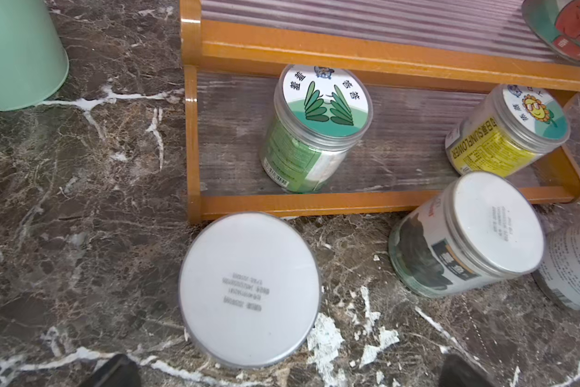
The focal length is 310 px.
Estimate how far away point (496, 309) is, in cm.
33.3
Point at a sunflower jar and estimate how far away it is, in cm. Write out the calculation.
Pixel: (514, 129)
Endpoints: (484, 99), (525, 166)
Size in pixels = √((525 − 484)² + (166 − 99)²) = 79 px
Physical size ≈ 7.9 cm
Depth = focal length × physical size / size in pixels = 310 × 7.9 / 79 = 31.0 cm
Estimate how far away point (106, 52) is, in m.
0.35
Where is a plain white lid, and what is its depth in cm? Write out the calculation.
Pixel: (250, 245)
Endpoints: (179, 290), (319, 290)
Size in pixels = 319 − 179 = 140 px
Physical size ≈ 8.2 cm
Depth = focal length × physical size / size in pixels = 310 × 8.2 / 140 = 18.2 cm
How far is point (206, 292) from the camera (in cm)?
17.6
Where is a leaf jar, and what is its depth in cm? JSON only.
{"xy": [321, 119], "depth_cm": 24.5}
